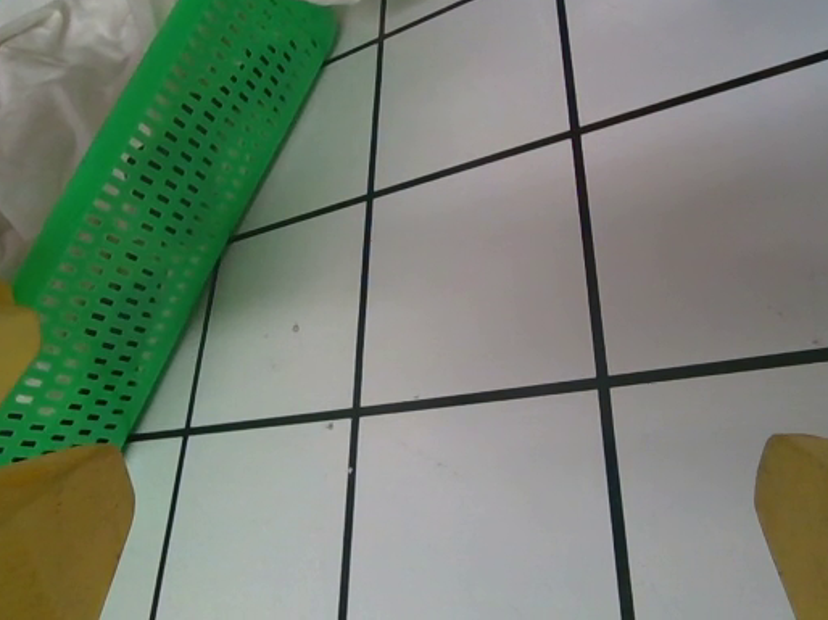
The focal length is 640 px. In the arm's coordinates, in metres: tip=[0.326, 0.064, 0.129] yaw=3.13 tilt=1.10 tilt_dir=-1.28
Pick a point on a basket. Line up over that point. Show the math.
Basket: pixel (137, 234)
Going straight down, the gripper lands at: (650, 547)
Gap right in the image ≈ -0.177 m
Gap up in the image ≈ 0.128 m
Image right, in the arm's axes = (cos(yaw), sin(yaw)) = (cos(3.13), sin(3.13)) = (-1.000, 0.012)
Image up, in the arm's axes = (-sin(yaw), cos(yaw)) = (-0.012, -1.000)
Move = gap right · image right + gap up · image up = -0.177 · (-1.000, 0.012) + 0.128 · (-0.012, -1.000) = (0.175, -0.130) m
New position = tip + move = (0.326, 0.064) + (0.175, -0.130) = (0.501, -0.066) m
Length of the move = √(0.175² + (-0.130)²) = 0.218 m
Lined up to begin with (within 0.02 m)? 0.218 ≥ 0.02, so no
